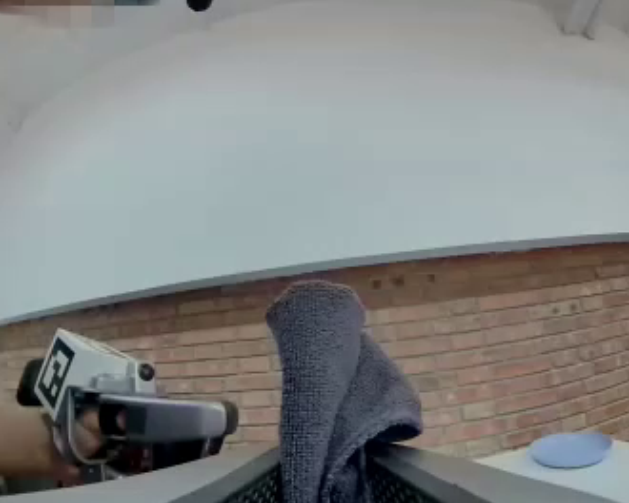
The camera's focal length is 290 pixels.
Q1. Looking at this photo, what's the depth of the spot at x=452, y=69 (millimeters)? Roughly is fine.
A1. 1152 mm

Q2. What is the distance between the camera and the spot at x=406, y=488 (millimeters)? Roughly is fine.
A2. 62 mm

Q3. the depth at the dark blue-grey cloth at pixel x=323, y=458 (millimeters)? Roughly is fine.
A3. 72 mm

